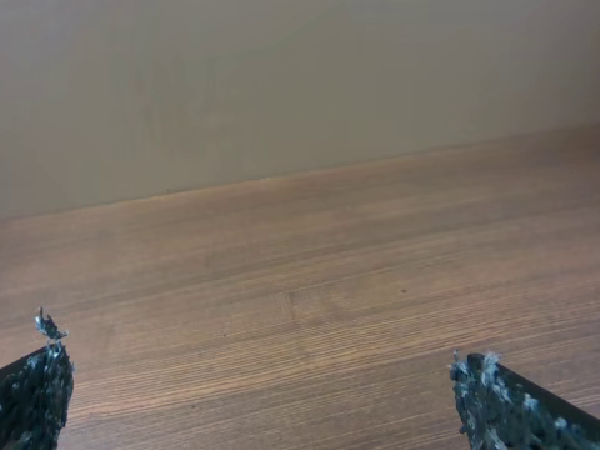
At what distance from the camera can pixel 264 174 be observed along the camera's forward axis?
636 millimetres

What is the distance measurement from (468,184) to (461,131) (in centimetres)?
16.6

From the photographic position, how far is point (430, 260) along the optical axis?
1.365ft

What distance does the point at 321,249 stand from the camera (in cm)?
44.1

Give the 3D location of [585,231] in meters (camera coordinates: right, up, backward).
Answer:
(0.299, -0.007, -0.445)

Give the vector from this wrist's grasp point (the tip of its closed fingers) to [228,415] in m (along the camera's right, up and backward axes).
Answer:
(-0.041, -0.096, -0.178)

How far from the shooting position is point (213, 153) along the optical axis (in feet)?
1.98

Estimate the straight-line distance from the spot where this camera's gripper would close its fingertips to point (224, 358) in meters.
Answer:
0.24

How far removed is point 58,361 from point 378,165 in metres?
0.59

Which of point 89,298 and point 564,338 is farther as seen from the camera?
point 89,298

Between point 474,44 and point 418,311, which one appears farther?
point 474,44

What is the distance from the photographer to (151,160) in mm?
585

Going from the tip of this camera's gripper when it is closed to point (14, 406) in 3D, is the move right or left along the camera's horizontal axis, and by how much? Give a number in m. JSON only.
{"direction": "left", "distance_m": 0.045}

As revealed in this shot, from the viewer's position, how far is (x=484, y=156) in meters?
0.64

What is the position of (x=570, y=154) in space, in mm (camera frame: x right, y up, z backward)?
(400, 105, -626)

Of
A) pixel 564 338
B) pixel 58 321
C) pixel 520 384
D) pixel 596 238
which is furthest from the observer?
pixel 596 238

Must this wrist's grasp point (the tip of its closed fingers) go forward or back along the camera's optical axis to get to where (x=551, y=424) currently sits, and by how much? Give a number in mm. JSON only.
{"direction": "back", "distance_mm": 26}

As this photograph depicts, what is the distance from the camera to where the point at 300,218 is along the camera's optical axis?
1.657 feet

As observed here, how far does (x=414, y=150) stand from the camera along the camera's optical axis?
68.1 centimetres

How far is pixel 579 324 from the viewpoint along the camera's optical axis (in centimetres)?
33.3

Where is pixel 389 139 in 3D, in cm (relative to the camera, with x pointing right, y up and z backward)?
(14.2, 13.7, -66.1)

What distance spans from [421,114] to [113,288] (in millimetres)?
516

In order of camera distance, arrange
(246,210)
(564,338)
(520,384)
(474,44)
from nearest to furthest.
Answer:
(520,384) → (564,338) → (246,210) → (474,44)

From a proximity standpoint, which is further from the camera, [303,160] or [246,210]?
[303,160]

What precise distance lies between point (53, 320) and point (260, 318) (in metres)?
0.20

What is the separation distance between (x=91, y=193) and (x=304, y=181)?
0.32 m

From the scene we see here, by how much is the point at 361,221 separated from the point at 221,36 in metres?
0.30
